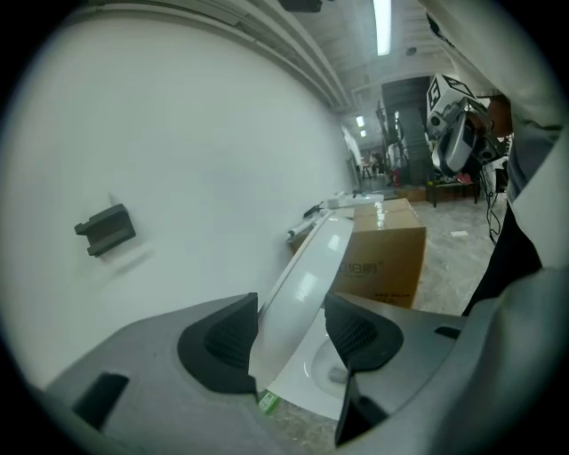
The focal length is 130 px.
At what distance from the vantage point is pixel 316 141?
61.89 inches

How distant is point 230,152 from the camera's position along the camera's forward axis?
613 mm

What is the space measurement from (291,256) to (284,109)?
4.387 feet

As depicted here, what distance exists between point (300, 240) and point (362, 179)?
3.514m

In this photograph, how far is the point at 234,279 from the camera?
23.28 inches

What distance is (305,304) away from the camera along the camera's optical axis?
0.295ft

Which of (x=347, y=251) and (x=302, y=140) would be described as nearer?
(x=347, y=251)

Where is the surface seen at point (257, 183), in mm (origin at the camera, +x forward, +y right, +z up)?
(752, -187, 260)

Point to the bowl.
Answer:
(325, 370)

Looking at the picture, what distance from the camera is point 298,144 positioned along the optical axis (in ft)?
3.848

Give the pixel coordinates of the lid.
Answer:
[306,267]

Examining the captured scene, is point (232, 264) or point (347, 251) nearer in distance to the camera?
point (232, 264)

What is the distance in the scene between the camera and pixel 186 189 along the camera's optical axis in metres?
0.448

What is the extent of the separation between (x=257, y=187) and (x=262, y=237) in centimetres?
29.0

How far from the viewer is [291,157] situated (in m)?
1.060

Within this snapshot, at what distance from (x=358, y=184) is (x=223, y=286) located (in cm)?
377.7

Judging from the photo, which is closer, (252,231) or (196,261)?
(196,261)

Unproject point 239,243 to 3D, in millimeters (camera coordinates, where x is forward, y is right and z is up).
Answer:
(636, -245, -78)

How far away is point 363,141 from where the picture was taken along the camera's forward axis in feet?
11.543
